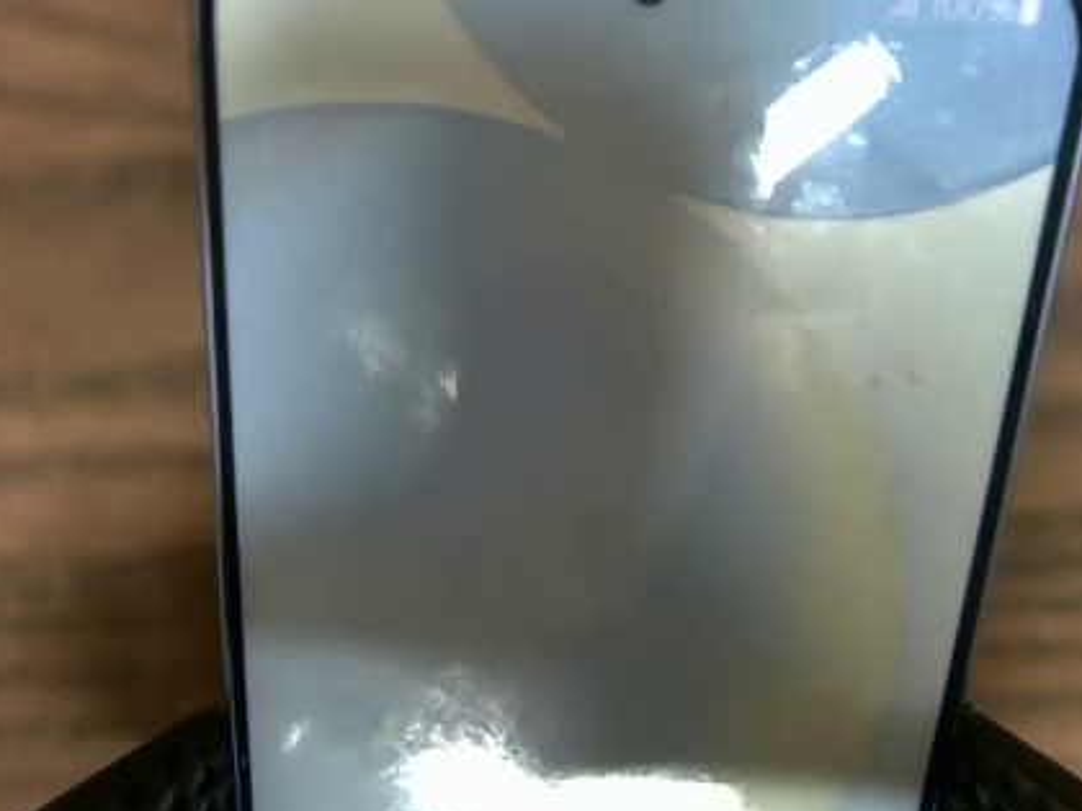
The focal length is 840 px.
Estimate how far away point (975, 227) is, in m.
0.081
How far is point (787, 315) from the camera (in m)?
0.082
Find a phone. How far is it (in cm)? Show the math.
Position in the image: (635, 240)
Edge pixels: (217, 463), (1011, 463)
Span in pixels = 1011 - 217 = 794 px
Actual span ≈ 8.2 cm
Depth = focal length × actual span / span in pixels = 840 × 8.2 / 794 = 8.7 cm
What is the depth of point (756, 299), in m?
0.082
